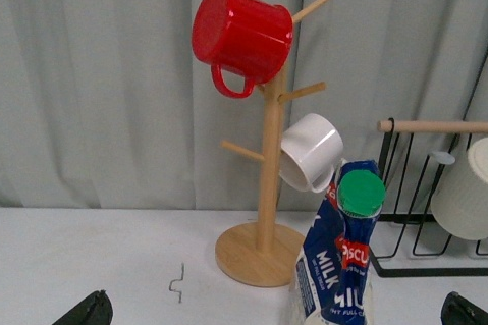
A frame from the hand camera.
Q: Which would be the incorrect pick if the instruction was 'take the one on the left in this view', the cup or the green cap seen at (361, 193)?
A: The green cap.
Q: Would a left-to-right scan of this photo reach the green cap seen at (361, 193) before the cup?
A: No.
